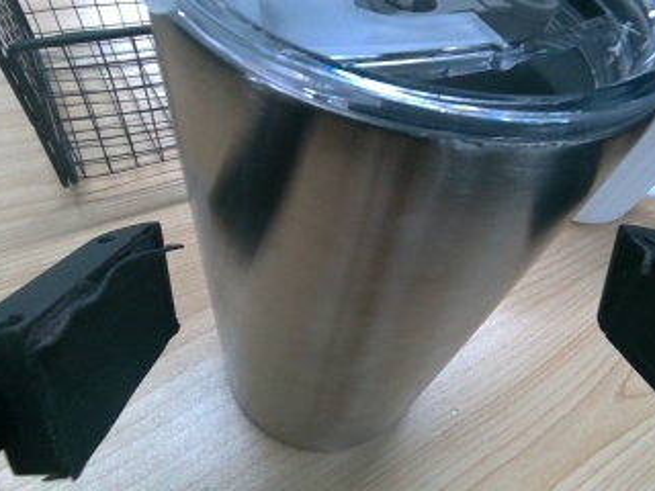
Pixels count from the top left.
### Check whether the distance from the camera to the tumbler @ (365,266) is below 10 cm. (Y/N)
Y

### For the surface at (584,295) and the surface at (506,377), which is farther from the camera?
The surface at (584,295)

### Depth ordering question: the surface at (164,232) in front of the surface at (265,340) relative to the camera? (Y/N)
N

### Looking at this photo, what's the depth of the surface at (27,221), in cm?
22.9 cm

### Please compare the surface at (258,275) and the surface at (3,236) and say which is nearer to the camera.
The surface at (258,275)

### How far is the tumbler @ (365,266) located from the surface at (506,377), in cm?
16.1 cm

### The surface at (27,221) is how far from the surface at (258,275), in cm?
19.5 cm

